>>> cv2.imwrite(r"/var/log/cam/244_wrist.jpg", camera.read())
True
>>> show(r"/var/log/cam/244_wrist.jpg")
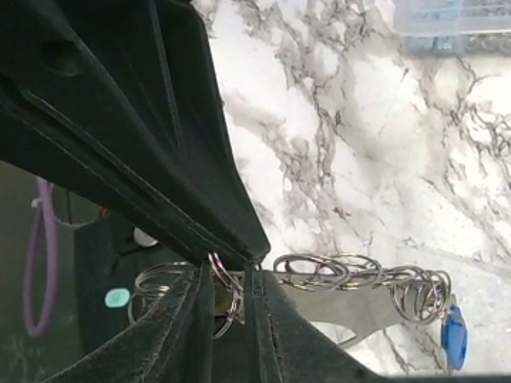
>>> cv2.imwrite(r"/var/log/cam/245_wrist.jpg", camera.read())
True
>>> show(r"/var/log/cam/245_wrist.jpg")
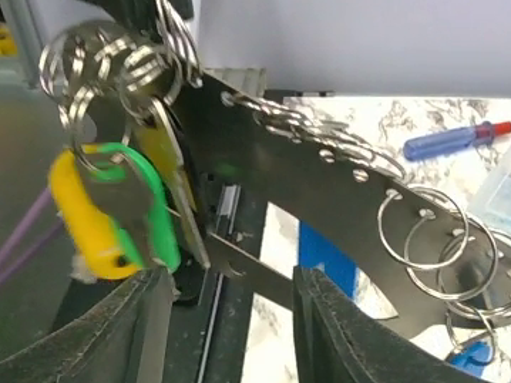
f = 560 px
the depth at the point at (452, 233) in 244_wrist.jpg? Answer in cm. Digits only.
38.3
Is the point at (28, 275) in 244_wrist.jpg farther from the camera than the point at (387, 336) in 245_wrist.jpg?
Yes
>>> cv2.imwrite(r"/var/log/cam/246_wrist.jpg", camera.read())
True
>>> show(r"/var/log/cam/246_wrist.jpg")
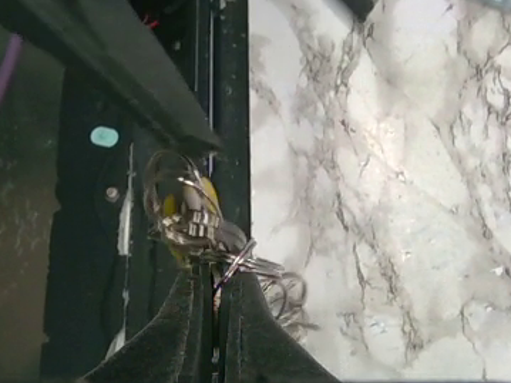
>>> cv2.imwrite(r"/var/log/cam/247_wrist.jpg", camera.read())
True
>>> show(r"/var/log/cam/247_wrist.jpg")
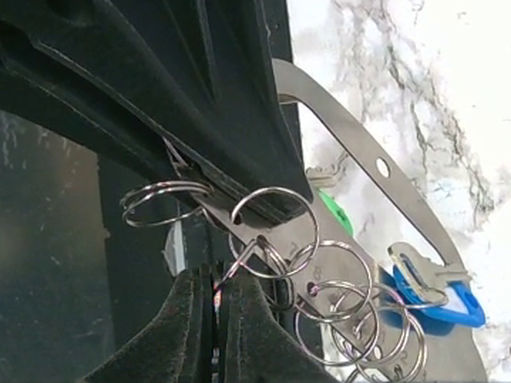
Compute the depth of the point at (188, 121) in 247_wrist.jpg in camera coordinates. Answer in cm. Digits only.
12.5
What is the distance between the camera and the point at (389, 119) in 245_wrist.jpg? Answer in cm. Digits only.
64.2
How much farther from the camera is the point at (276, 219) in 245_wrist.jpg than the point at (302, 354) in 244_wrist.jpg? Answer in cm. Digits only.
43.8
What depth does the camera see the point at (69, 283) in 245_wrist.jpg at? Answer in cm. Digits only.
47.2
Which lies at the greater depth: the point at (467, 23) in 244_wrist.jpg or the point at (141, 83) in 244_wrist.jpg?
point at (467, 23) in 244_wrist.jpg
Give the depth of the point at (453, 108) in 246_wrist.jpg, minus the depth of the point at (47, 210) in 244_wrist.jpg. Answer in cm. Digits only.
-9.0
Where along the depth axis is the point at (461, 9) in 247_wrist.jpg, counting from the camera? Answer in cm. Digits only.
36.6
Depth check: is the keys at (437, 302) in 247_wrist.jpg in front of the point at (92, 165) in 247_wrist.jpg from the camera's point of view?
Yes
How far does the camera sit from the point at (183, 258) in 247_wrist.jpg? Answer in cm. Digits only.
40.2
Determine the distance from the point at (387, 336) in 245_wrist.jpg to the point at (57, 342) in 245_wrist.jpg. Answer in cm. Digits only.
5.5
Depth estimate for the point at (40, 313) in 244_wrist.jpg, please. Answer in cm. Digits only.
47.6
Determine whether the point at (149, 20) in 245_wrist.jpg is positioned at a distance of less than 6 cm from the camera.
No
